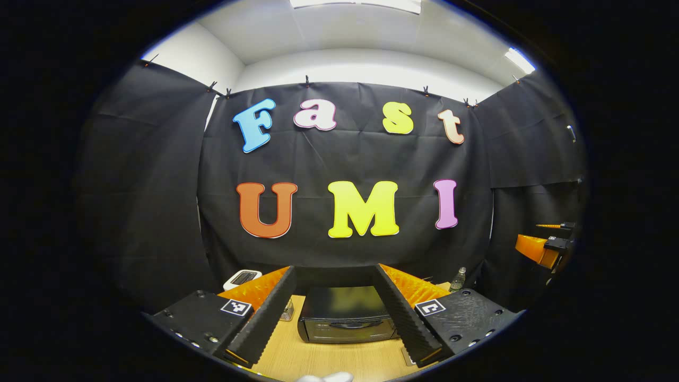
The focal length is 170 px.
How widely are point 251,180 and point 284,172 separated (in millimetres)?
165

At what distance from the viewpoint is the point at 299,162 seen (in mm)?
731

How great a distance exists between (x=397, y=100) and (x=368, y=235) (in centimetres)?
82.8

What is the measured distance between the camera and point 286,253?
67.0cm

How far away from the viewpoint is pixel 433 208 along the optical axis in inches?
27.72

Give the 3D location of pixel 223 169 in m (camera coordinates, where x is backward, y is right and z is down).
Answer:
(-0.679, -0.552, -0.142)

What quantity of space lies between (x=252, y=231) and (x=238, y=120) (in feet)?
2.188

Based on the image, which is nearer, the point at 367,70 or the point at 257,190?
the point at 257,190

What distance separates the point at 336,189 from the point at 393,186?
0.841ft

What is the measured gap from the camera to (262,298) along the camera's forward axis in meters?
0.080

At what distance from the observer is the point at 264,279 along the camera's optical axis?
109mm

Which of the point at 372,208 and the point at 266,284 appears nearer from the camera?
the point at 266,284

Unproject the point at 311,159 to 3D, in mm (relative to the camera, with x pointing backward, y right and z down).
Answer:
(-734, -114, -179)

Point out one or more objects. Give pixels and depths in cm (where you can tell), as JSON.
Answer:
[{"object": "light wooden table", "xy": [318, 361]}, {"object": "clear bottle", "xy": [458, 278]}, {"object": "small glass jar", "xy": [287, 310]}, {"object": "white toaster", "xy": [242, 278], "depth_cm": 51.4}, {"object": "black box-shaped electric oven", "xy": [346, 315], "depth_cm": 33.0}]

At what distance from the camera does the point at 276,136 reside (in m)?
0.731

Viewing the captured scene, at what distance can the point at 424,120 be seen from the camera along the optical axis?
0.756m

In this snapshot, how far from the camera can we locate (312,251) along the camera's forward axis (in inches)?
26.73

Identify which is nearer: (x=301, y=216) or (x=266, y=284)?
(x=266, y=284)
